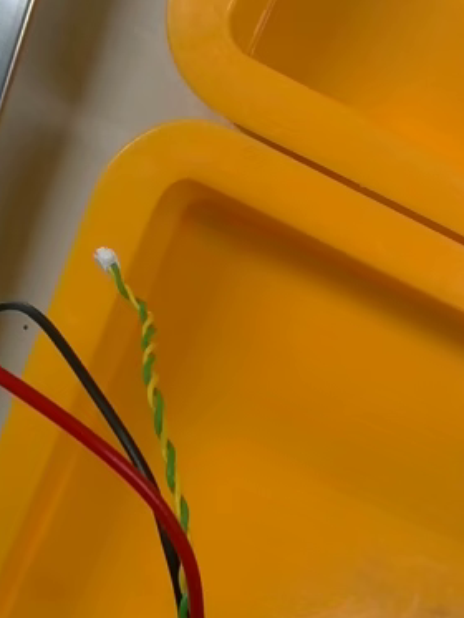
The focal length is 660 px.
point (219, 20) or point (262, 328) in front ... point (219, 20)
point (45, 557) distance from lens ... 26.3 cm
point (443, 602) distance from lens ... 26.5 cm
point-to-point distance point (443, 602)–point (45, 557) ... 16.8 cm
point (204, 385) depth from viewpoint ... 25.0 cm
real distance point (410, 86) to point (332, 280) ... 6.9 cm
